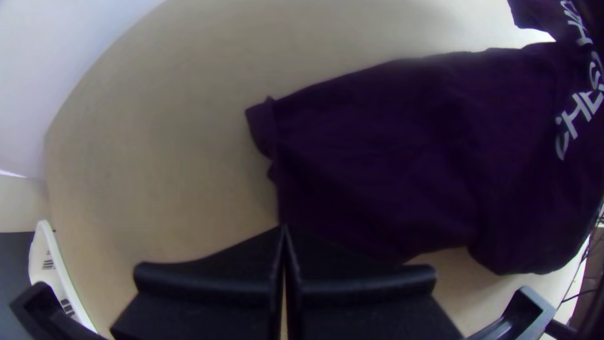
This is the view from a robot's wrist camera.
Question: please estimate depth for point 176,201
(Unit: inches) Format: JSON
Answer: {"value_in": 6}

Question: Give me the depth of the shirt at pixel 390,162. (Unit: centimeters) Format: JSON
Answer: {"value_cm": 15}

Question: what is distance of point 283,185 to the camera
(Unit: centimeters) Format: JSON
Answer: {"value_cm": 14}

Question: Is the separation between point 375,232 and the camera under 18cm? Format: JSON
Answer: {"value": true}

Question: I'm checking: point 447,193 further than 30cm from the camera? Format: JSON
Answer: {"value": false}

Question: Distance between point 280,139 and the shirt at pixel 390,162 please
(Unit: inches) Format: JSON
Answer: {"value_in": 3}

